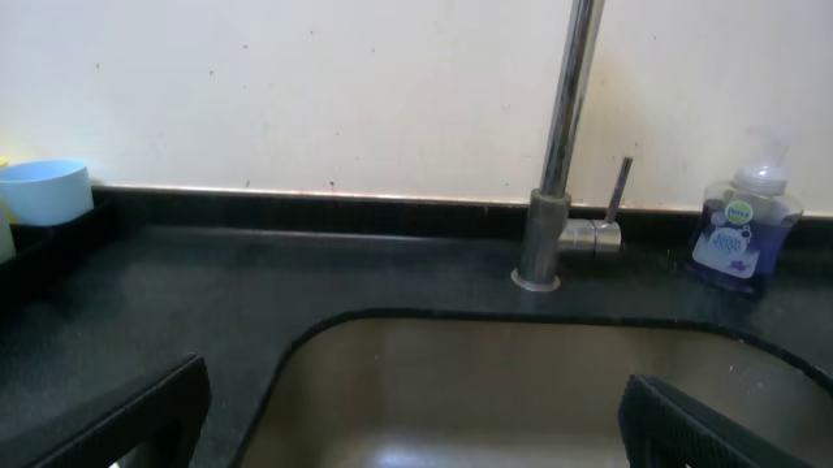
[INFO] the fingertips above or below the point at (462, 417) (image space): above
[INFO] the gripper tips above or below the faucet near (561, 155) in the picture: below
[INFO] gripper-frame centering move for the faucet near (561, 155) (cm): 12.0 right, 3.6 down
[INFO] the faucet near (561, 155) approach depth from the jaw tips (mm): 283
